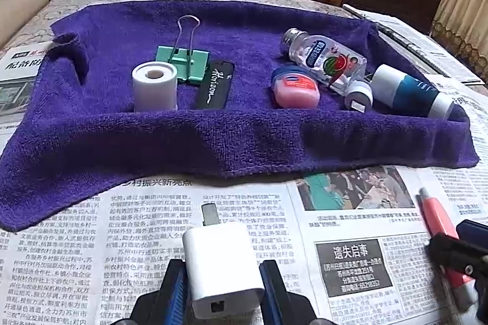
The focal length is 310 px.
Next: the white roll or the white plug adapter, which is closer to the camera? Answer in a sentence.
The white plug adapter is nearer the lens.
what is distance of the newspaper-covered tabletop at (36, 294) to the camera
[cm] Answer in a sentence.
The depth is 11.9 cm.
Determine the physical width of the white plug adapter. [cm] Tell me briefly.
About 2.5 cm, judging by the image.
